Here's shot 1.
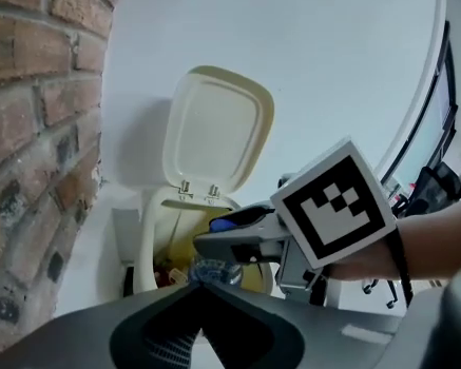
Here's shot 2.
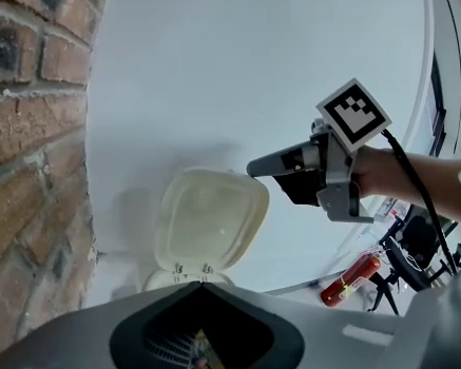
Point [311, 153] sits 19 centimeters from the camera.
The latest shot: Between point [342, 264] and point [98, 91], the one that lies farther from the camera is point [342, 264].
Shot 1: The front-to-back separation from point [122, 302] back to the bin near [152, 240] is 14 centimeters.
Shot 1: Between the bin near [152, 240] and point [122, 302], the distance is 16 centimeters.
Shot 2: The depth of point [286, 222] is 48 centimeters.
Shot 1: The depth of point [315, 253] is 10 centimeters.
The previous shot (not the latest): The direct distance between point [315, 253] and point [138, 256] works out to 20 centimeters.
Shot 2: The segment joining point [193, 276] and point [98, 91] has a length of 40 centimeters.
